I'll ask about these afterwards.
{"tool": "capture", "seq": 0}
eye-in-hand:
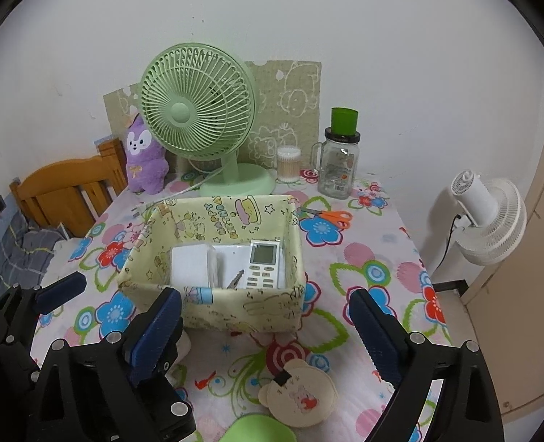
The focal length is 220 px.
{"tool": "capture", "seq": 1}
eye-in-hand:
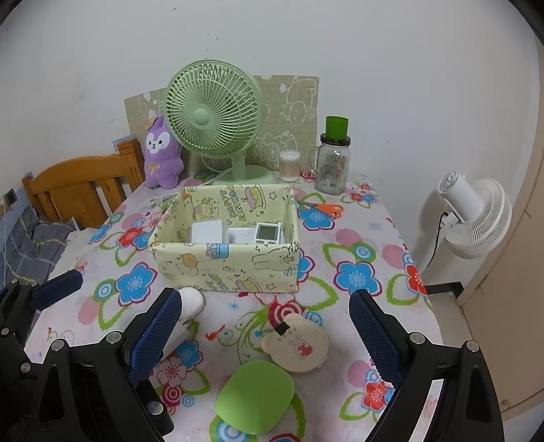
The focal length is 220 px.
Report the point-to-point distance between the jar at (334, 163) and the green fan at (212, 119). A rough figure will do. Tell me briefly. Around 28 centimeters.
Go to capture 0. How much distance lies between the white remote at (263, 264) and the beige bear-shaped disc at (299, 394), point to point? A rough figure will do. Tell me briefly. Estimated: 17 centimeters.
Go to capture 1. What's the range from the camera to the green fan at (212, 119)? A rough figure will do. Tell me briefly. Roughly 37 centimeters.
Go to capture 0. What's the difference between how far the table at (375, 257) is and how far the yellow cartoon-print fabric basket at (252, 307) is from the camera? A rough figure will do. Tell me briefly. Roughly 14 centimeters.
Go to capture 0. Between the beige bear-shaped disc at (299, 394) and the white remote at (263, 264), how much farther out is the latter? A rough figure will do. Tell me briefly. The white remote at (263, 264) is farther by 12 centimeters.
